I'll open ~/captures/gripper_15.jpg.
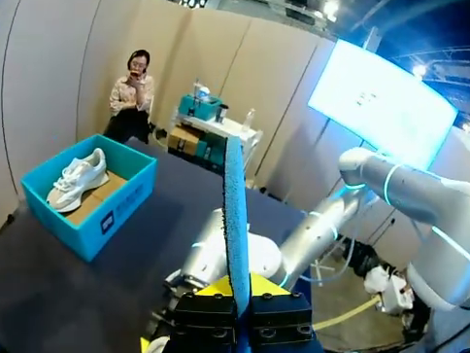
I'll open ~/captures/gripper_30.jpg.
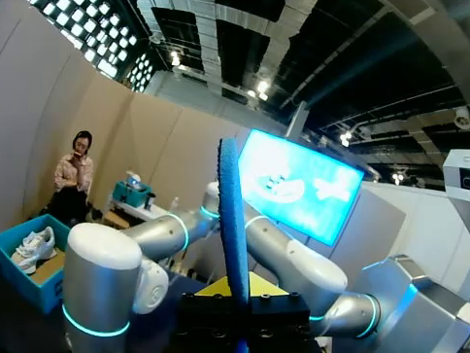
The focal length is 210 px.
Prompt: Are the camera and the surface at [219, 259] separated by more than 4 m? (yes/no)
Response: No

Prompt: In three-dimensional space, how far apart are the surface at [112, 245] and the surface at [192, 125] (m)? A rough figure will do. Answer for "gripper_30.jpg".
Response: About 2.4 m

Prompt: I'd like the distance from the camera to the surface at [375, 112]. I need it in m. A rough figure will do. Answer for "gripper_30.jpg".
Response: About 4.8 m

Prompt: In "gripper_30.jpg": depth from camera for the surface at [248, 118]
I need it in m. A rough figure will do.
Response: About 7.7 m

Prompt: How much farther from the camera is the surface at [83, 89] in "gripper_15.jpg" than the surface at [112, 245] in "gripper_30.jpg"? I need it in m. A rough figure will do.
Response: 1.2 m

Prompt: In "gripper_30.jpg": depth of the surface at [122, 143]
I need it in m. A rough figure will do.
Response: About 2.5 m

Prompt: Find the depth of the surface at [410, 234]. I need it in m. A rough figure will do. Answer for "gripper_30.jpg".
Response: About 1.7 m

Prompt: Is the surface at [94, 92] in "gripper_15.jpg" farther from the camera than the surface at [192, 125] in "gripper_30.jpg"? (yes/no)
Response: No

